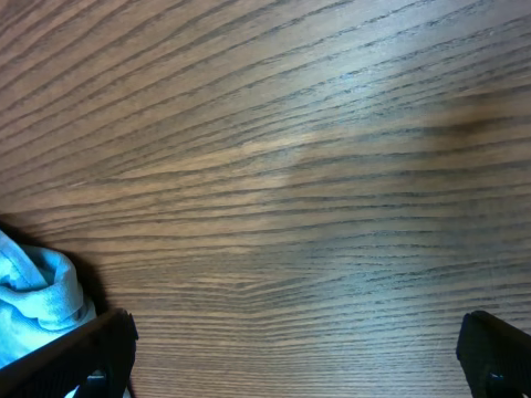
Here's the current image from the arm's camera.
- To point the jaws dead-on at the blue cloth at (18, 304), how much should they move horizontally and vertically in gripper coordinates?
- Move the gripper 16.2cm left and 7.1cm down.
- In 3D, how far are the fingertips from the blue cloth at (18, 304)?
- Looks like 19.8cm.
